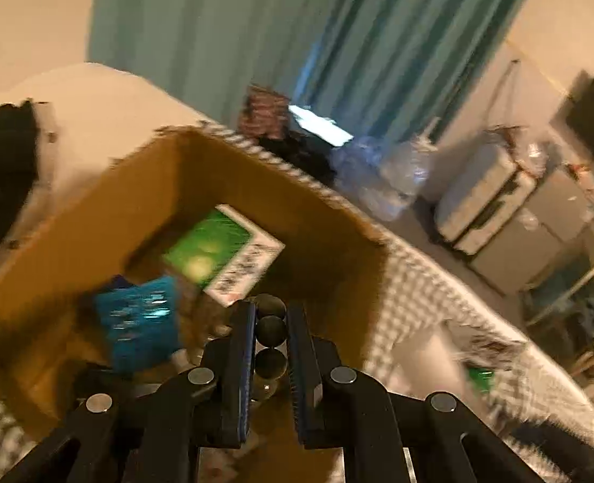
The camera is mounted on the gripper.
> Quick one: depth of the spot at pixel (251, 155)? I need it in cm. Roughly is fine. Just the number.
28
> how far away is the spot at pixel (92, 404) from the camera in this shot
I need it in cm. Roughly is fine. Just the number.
6
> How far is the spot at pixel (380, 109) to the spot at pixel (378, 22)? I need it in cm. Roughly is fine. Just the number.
52
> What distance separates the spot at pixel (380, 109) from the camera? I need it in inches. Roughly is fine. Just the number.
70
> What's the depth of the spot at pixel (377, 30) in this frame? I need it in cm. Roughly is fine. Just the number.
150
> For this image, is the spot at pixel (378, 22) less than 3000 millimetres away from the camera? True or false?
true
